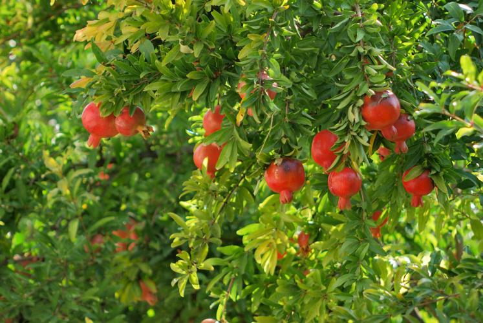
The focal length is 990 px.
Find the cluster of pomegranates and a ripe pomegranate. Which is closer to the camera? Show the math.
Cluster of pomegranates: at (113, 124), depth ≈ 221.9 cm
Ripe pomegranate: at (381, 112), depth ≈ 193.5 cm
Depths: 193.5 < 221.9
Closer to the camera: ripe pomegranate
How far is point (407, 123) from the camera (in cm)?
203.5
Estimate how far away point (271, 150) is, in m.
2.147
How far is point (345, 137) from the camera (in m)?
1.965
